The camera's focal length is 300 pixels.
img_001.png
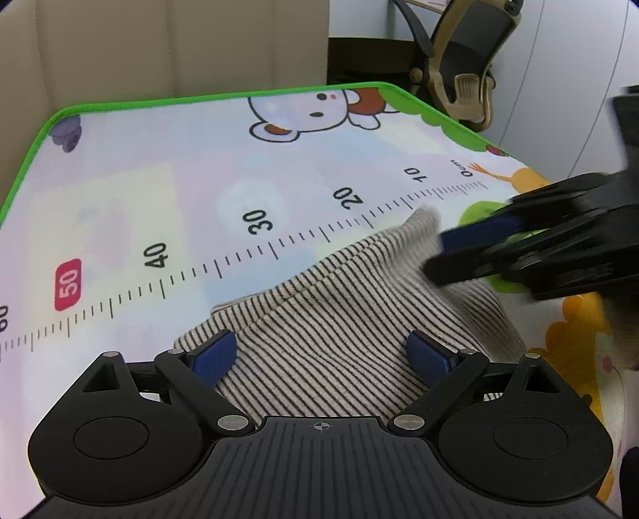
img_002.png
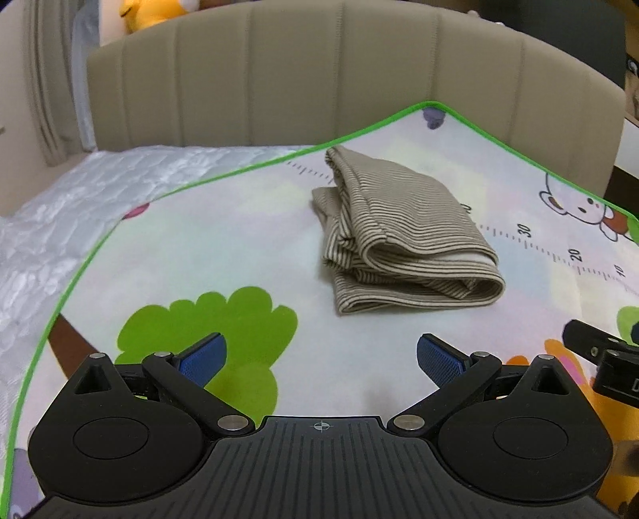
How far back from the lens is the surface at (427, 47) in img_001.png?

I'd say 606 millimeters.

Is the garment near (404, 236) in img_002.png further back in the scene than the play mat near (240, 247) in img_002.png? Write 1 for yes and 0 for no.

0

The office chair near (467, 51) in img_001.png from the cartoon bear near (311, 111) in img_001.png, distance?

Somewhere around 793 millimeters.

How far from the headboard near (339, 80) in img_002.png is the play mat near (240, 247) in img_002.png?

399 millimeters or so.

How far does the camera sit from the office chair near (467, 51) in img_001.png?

About 727 millimeters from the camera.

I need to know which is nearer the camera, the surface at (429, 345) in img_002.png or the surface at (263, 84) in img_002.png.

That's the surface at (429, 345) in img_002.png.

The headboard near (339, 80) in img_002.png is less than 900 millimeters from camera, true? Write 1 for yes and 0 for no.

1

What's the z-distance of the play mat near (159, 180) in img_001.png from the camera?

Approximately 275 millimeters.

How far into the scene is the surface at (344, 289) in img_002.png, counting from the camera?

The depth is 252 millimeters.

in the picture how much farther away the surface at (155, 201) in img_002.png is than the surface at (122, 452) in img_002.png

The surface at (155, 201) in img_002.png is 320 millimeters farther back.

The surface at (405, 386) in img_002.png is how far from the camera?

About 203 millimeters from the camera.

